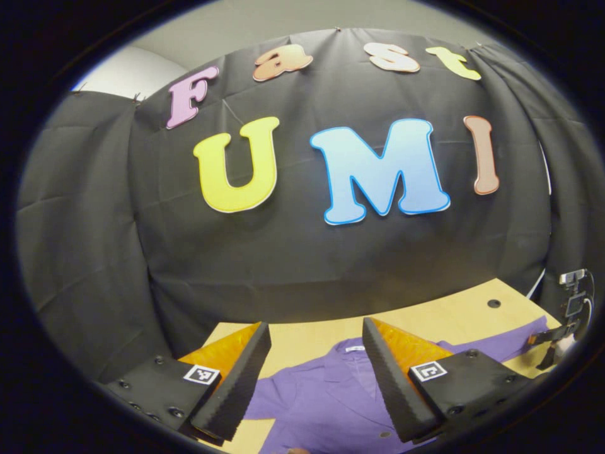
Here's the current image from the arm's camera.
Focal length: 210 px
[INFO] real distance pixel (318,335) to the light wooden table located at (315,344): 2.7 in.
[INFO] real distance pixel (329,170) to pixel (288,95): 19.4 in.
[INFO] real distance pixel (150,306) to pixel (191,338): 17.3 in.
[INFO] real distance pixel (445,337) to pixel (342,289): 20.6 in.
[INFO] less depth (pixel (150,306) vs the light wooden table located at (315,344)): The light wooden table located at (315,344).
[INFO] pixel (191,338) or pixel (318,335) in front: Pixel (318,335).
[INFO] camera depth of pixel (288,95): 29.8 in.
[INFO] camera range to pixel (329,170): 28.8 in.
